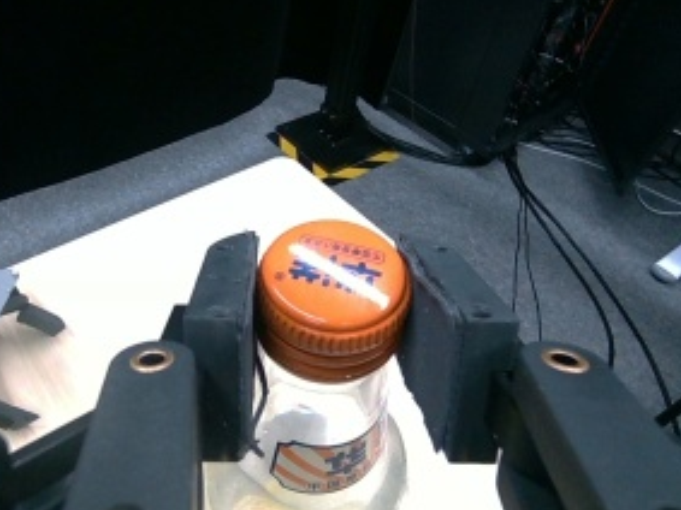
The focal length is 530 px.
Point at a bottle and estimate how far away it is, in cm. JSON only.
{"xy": [318, 475], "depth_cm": 10.3}
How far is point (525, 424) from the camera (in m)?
0.07
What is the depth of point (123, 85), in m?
1.26
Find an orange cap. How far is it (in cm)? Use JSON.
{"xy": [333, 280], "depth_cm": 9.0}
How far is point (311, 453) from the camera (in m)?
0.10
